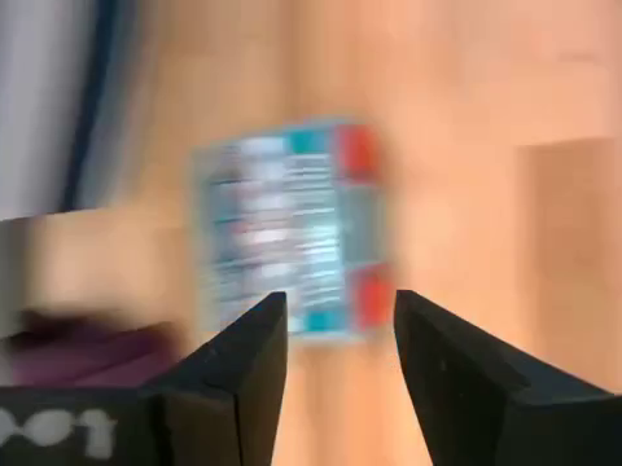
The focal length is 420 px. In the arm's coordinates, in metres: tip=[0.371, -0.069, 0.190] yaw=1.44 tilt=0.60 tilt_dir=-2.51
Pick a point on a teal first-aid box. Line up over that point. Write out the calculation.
Teal first-aid box: at (290, 224)
Where the gripper would land: (445, 282)
Gap right in the image ≈ -0.094 m
Gap up in the image ≈ 0.039 m
Image right, in the arm's axes = (cos(yaw), sin(yaw)) = (cos(1.44), sin(1.44)) = (0.130, 0.991)
Image up, in the arm's axes = (-sin(yaw), cos(yaw)) = (-0.991, 0.130)
Move = gap right × image right + gap up × image up = -0.094 × (0.130, 0.991) + 0.039 × (-0.991, 0.130) = (-0.051, -0.088) m
Target = tip + move = (0.371, -0.069) + (-0.051, -0.088) = (0.320, -0.157) m
Length of the move = √((-0.051)² + (-0.088)²) = 0.102 m
Already lined up (within 0.02 m)? 0.102 ≥ 0.02, so no
